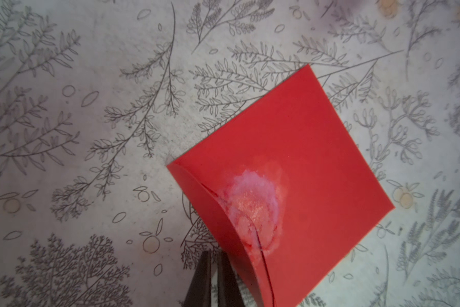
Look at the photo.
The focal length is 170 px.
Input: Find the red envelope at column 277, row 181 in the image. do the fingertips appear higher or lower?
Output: Lower.
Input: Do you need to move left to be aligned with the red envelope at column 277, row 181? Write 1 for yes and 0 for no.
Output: 0
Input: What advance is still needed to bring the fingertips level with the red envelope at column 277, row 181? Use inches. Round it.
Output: Approximately 1 in.
